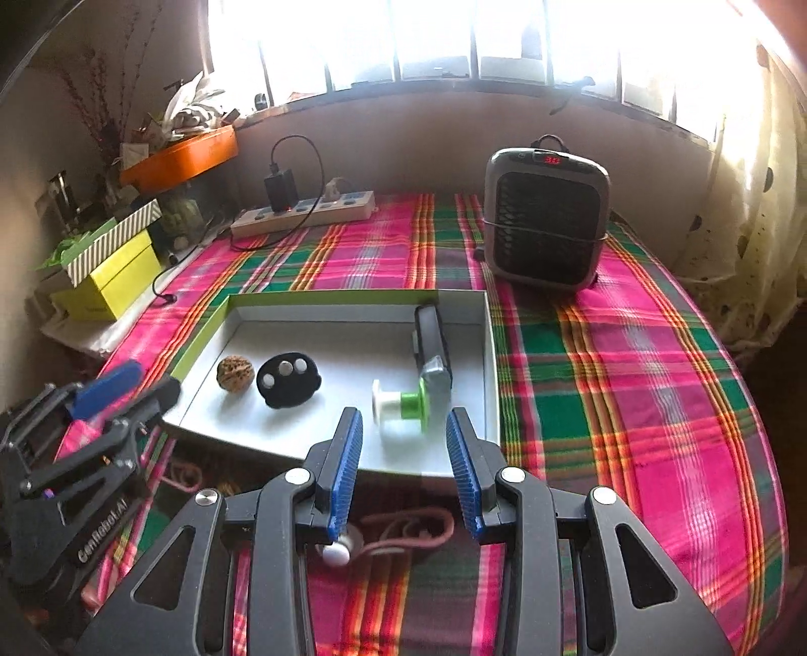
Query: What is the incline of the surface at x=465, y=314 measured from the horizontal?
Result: 88 degrees
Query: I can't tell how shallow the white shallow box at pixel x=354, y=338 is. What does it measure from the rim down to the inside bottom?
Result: 31 millimetres
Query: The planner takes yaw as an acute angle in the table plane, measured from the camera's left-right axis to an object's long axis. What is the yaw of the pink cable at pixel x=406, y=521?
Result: 4 degrees
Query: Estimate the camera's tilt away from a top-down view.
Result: 48 degrees
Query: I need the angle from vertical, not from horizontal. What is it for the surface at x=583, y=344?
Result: 90 degrees
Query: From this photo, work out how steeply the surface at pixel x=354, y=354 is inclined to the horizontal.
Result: 2 degrees
